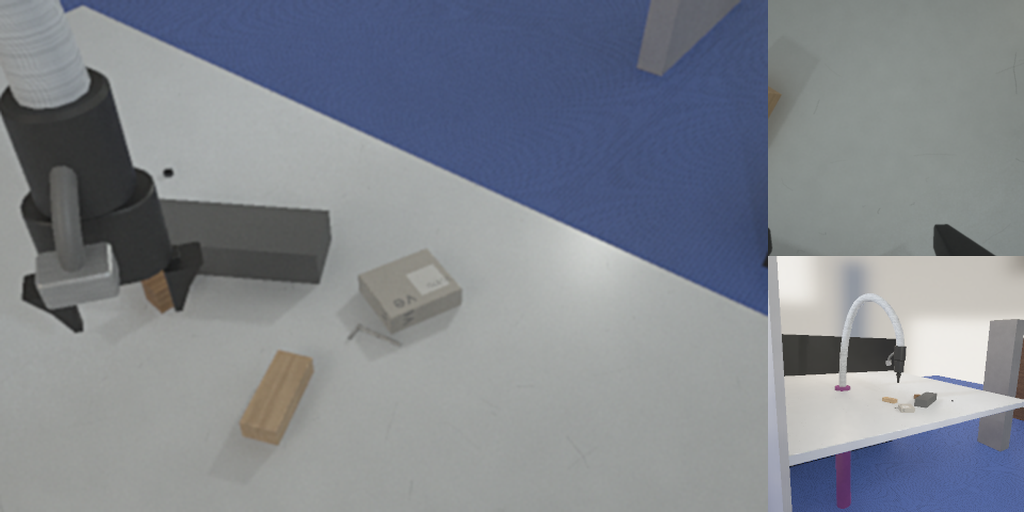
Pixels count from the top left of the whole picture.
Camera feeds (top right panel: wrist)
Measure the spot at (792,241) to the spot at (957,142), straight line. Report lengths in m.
0.150 metres.

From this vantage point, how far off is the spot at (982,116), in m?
0.169 metres.

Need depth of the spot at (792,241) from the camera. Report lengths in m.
0.166 metres.

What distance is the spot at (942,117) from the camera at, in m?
0.166 metres.

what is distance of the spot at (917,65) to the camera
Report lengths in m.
0.161 metres.

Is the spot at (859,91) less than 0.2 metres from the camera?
Yes.

